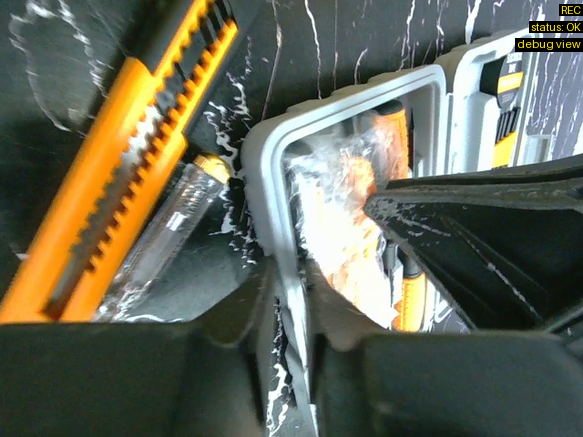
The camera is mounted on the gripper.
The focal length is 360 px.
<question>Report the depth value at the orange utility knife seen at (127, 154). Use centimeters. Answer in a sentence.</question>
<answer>The distance between the camera and the orange utility knife seen at (127, 154) comes out to 10.3 centimeters.</answer>
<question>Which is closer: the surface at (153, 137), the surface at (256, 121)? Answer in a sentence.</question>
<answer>Checking the surface at (153, 137) against the surface at (256, 121), the one with less depth is the surface at (153, 137).</answer>
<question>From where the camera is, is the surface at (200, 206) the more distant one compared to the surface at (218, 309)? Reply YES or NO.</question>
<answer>YES</answer>
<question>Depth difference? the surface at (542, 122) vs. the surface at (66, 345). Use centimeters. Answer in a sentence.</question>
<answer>Taking the surface at (66, 345) as the reference, the surface at (542, 122) is farther away by 35.0 centimeters.</answer>
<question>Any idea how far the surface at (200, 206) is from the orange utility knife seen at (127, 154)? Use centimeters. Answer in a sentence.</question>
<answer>The orange utility knife seen at (127, 154) lies at a distance from the surface at (200, 206) of about 2.8 centimeters.</answer>
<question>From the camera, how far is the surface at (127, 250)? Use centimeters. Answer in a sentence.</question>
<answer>The image puts the surface at (127, 250) at a depth of 11.2 centimeters.</answer>
